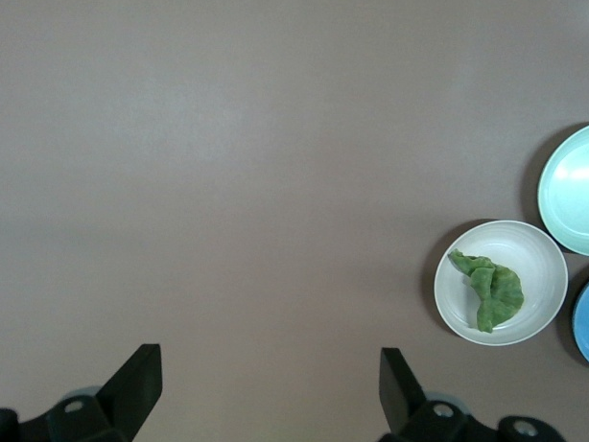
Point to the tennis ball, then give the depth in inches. tennis ball not found
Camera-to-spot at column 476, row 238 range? 22.2in
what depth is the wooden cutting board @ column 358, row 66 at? not in frame
